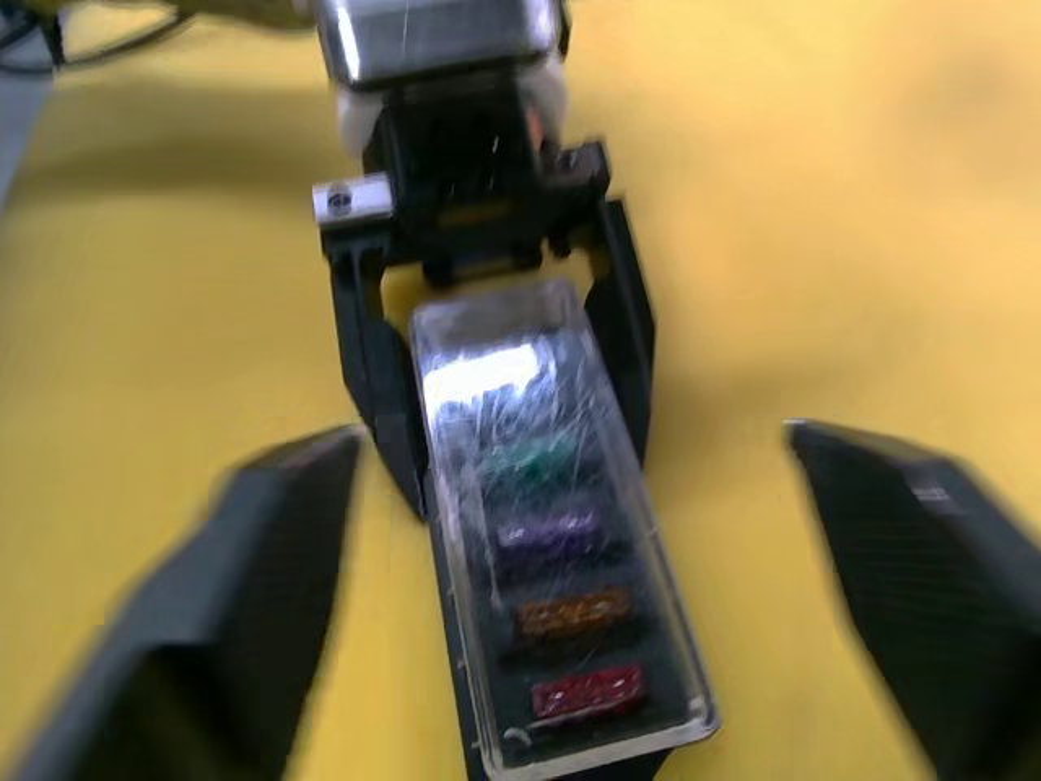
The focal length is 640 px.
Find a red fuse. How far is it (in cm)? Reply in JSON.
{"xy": [605, 692], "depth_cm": 11.1}
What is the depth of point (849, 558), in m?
0.09
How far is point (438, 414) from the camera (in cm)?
14.0
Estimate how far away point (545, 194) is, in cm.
15.5
